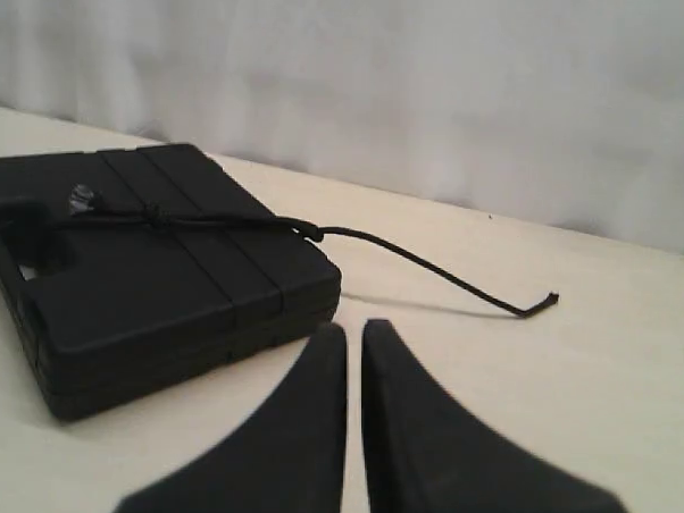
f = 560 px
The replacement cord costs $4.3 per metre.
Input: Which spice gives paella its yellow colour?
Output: Saffron
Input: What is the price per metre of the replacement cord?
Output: $4.3 per metre
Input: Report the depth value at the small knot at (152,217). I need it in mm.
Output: 424 mm
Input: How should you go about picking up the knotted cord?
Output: Grip it gently by its free part and lift slowly, in case the other end is caught on something.
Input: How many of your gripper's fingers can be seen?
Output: Two
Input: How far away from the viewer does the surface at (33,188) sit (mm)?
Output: 442 mm
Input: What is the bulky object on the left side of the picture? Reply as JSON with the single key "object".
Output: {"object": "black box-like case"}
